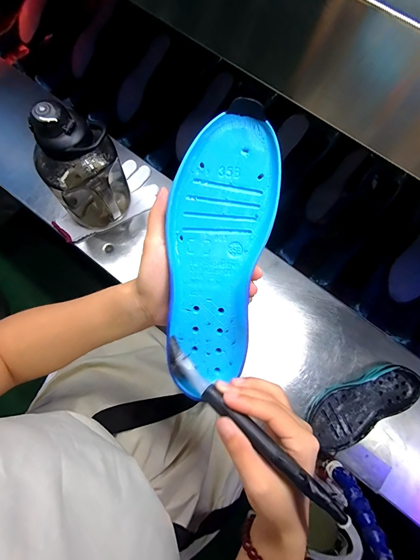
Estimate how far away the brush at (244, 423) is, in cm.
22.7
